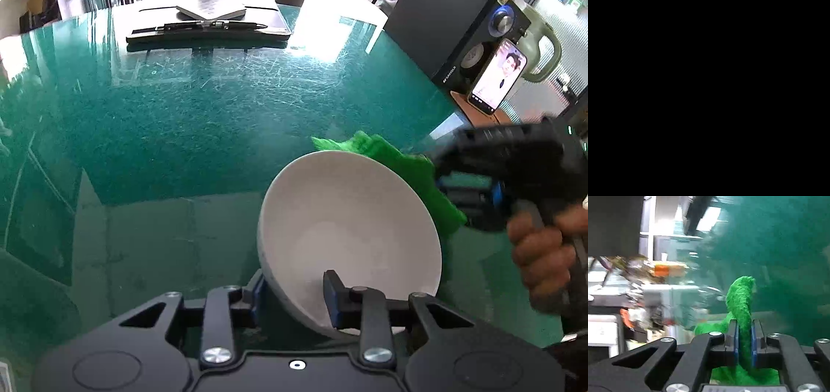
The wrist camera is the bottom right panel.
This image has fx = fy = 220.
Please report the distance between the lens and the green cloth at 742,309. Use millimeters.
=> About 137 millimeters.
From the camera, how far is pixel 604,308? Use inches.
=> The depth is 47.2 inches.
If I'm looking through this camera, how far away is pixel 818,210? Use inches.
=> Somewhere near 5.3 inches.
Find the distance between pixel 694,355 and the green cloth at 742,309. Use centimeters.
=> About 6.3 centimeters, straight-line.
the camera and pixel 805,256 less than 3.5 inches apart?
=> No.
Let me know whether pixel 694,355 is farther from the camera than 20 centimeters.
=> No.
